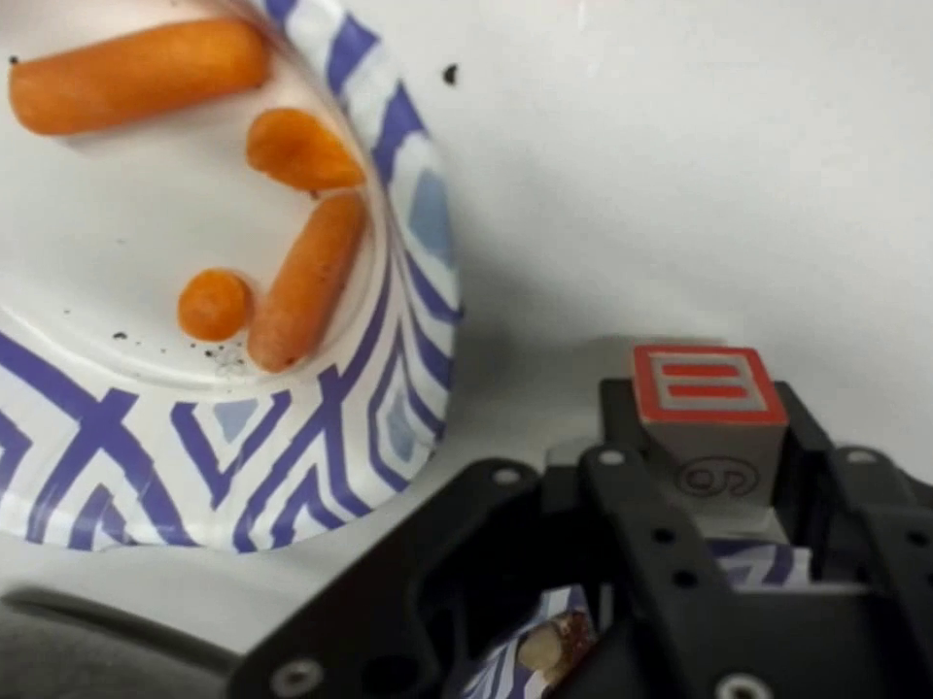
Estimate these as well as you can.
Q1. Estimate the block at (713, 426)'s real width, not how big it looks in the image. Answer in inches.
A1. Around 1.0 inches.

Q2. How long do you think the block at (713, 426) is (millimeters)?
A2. Around 41 millimeters.

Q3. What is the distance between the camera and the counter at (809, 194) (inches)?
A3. Around 6.1 inches.

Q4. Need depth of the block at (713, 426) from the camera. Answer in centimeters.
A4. Around 13.9 centimeters.

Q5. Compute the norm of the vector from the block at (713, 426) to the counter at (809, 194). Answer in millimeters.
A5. Around 56 millimeters.

